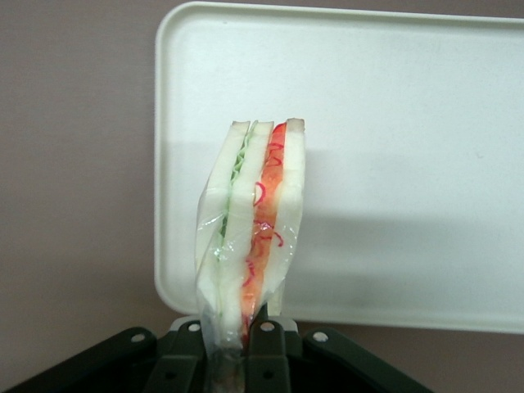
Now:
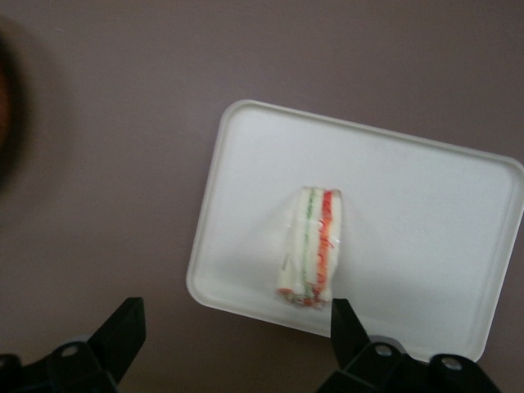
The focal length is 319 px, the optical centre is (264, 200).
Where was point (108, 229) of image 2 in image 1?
[34, 233]
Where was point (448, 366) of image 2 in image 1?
on the gripper
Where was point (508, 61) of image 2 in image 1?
out of view
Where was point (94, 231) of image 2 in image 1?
[15, 239]
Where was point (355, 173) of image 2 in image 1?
[367, 88]
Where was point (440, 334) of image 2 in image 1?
[512, 291]
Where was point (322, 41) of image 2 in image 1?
out of view
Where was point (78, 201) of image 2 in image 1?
out of view
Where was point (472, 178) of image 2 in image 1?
out of view
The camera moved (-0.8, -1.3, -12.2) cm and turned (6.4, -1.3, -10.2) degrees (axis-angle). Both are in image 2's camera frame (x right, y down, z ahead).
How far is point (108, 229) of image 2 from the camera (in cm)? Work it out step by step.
Same point in image 1: (34, 233)
Lens distortion: small
With the camera's turn undone = (34, 233) rotated by (-6.4, 1.3, 10.2) degrees = (37, 228)
Shift in x = 37 - 108 = -71 px
Pixels from centre = 37 - 264 = -227 px
Depth = (focal length * move right - pixels from centre * move ahead) / shift = (319 * (-0.8) - (-227) * (-12.2)) / (-71) = (-255.2 - 2769.4) / (-71) = -3024.6 / (-71) = 42.6 cm
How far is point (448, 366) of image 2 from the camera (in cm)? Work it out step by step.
Same point in image 1: it moves with the camera, so can't triangulate
Depth ≈ 9.3 cm
